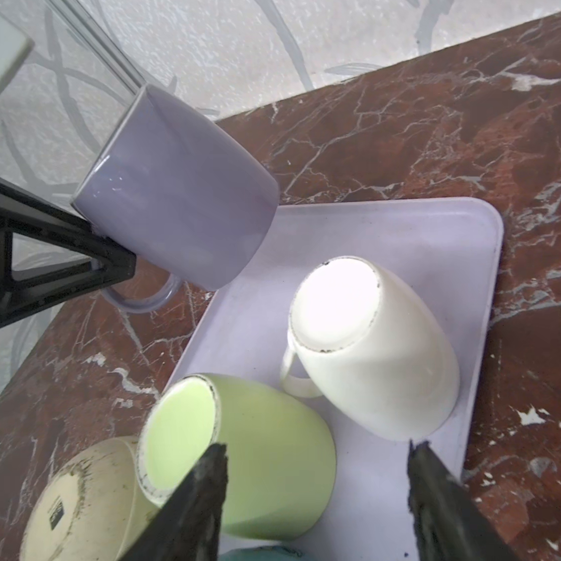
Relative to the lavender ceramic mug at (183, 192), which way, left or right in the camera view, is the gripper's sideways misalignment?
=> right
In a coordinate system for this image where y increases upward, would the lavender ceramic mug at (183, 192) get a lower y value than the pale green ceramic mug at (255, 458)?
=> no
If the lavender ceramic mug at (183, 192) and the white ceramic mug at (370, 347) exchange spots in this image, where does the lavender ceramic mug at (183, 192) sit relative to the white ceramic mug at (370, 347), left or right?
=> right
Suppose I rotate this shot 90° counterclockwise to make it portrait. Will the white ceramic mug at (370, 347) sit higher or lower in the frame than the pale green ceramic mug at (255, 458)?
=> higher
